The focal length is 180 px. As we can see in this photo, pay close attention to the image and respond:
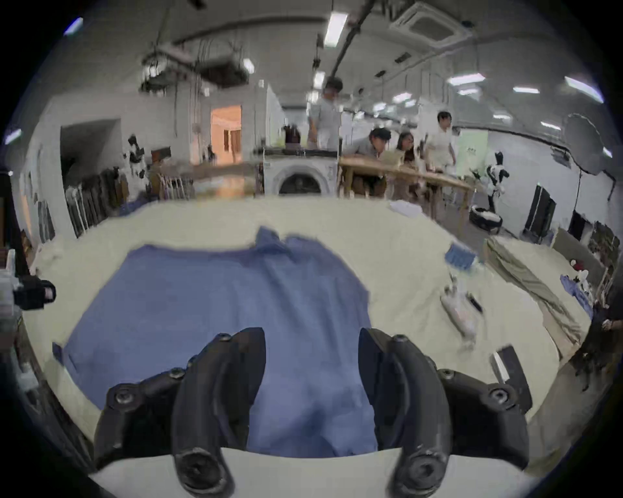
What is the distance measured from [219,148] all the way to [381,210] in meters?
6.446

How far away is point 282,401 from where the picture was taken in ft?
0.579

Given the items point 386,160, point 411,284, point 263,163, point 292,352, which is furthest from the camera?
point 386,160

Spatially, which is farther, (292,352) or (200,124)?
(200,124)

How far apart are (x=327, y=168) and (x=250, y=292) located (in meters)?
1.256

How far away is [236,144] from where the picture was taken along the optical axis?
5213mm

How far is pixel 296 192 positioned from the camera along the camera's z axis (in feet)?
4.802

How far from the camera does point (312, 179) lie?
1403 mm

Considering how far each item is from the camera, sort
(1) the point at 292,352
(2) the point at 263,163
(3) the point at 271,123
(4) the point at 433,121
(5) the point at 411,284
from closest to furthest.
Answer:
1. (1) the point at 292,352
2. (5) the point at 411,284
3. (2) the point at 263,163
4. (4) the point at 433,121
5. (3) the point at 271,123

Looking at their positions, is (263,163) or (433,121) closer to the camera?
(263,163)

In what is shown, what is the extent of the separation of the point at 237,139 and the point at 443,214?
6219 mm

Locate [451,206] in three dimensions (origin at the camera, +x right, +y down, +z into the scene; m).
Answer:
(3.324, -1.027, 3.491)

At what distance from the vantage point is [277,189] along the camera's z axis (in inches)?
56.11

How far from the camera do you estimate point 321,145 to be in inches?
52.20

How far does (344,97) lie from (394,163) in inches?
266.63

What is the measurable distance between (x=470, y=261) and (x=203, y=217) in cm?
102.0

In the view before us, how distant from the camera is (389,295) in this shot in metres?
0.354

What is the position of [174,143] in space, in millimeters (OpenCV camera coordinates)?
(-4363, -3370, 4137)

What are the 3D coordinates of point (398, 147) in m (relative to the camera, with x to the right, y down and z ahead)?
(1.135, -1.320, 1.992)

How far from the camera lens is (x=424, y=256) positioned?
1.605ft

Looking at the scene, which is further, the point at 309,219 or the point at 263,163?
the point at 263,163

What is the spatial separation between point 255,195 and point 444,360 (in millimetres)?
1785

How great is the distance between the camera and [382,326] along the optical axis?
286mm
